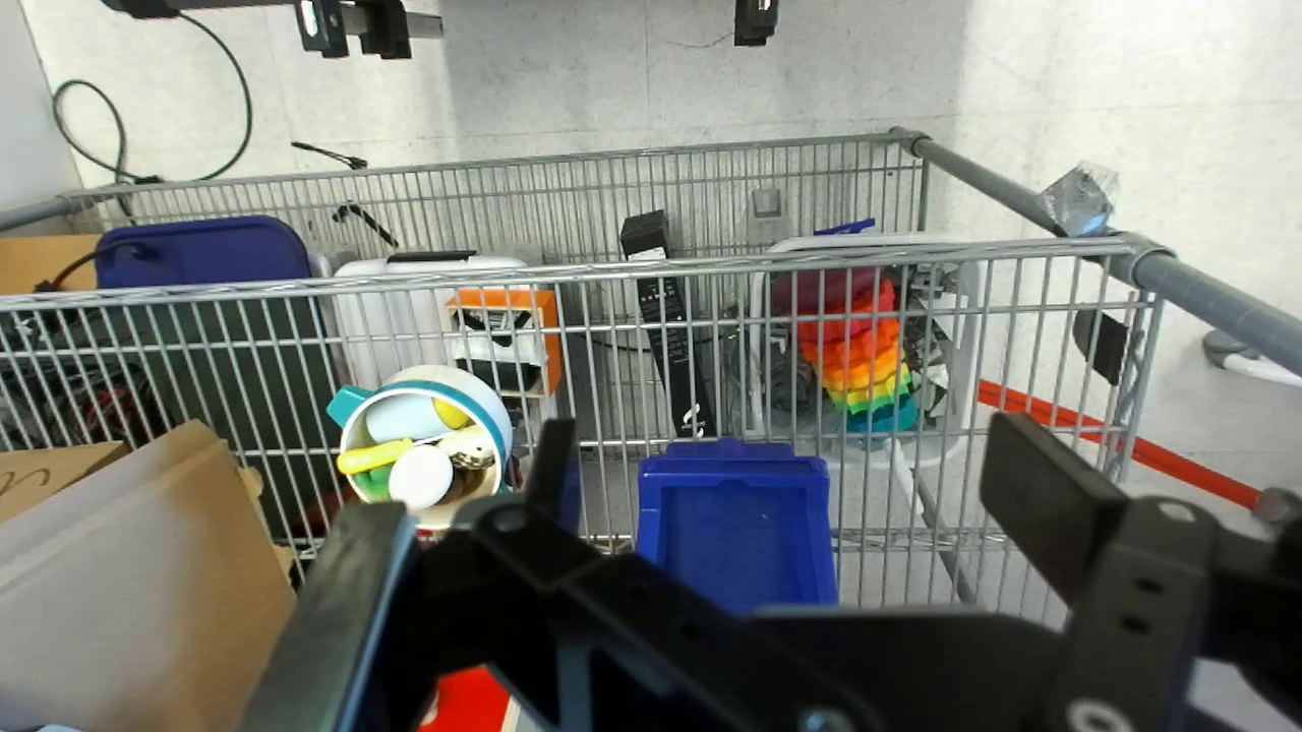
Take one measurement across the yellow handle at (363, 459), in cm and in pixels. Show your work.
True size ≈ 5.5 cm
Endpoints: (337, 465), (409, 449)
Size in pixels = √((409 - 337)² + (465 - 449)²) = 74 px
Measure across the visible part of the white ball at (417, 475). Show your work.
True size ≈ 4.3 cm
Endpoints: (397, 461), (445, 494)
Size in pixels = √((445 - 397)² + (494 - 461)²) = 58 px
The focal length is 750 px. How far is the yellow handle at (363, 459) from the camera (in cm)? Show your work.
Depth = focal length × true size / size in pixels = 750 × 5.5 / 74 = 55.7 cm
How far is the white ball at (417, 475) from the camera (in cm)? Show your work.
Depth = focal length × true size / size in pixels = 750 × 4.3 / 58 = 55.6 cm
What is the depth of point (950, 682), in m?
0.09
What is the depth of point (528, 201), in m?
1.24
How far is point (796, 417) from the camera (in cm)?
109.3
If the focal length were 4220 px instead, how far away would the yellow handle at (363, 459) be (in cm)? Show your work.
Depth = focal length × true size / size in pixels = 4220 × 5.5 / 74 = 313.6 cm
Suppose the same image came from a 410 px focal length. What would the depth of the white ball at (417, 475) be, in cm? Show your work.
Depth = focal length × true size / size in pixels = 410 × 4.3 / 58 = 30.4 cm
